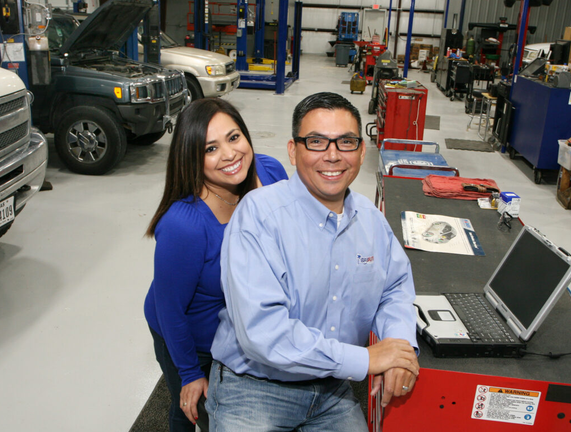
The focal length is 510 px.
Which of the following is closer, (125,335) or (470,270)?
(470,270)

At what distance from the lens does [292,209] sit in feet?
5.59

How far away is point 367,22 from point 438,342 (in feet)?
76.9

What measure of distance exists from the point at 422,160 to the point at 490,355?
3065 mm

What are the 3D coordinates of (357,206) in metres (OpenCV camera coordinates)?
(0.26, -0.03, 1.84)

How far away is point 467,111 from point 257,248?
36.3 feet

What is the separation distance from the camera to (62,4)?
1413cm

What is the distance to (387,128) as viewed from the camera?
726 centimetres

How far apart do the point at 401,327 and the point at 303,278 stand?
377 millimetres

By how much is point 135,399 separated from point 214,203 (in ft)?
4.42

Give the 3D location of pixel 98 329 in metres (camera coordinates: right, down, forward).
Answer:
(-1.20, 0.73, 3.28)

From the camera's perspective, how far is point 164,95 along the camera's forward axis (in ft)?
20.8

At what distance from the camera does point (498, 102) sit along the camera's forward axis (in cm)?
851

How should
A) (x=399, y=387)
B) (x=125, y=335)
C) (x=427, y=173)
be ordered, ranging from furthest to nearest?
1. (x=427, y=173)
2. (x=125, y=335)
3. (x=399, y=387)

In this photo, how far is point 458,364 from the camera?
1.70 m

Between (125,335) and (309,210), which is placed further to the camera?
(125,335)

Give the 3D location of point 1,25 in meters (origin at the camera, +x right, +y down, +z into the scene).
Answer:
(-2.81, -1.89, 5.06)

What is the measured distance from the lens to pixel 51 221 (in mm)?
4829

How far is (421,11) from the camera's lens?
76.1 ft

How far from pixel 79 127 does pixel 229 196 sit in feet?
15.0

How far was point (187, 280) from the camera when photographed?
1.79 metres

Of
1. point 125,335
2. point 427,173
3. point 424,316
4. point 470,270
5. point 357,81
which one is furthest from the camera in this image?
point 357,81

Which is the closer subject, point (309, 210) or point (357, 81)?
point (309, 210)
